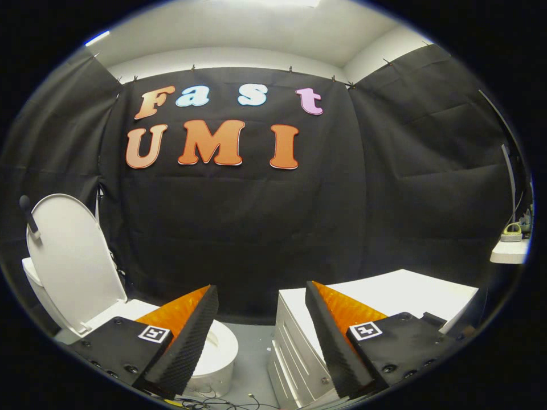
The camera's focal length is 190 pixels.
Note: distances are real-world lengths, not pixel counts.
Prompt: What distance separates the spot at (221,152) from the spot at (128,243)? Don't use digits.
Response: thirty-nine inches

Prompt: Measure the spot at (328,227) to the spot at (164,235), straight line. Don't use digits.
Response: forty inches

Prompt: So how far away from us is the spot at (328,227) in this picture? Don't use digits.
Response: forty-four inches

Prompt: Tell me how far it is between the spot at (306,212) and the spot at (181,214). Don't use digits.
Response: twenty-nine inches

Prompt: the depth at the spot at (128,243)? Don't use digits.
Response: forty inches

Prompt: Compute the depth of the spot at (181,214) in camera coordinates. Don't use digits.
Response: thirty-nine inches

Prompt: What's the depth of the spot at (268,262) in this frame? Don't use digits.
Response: forty-two inches

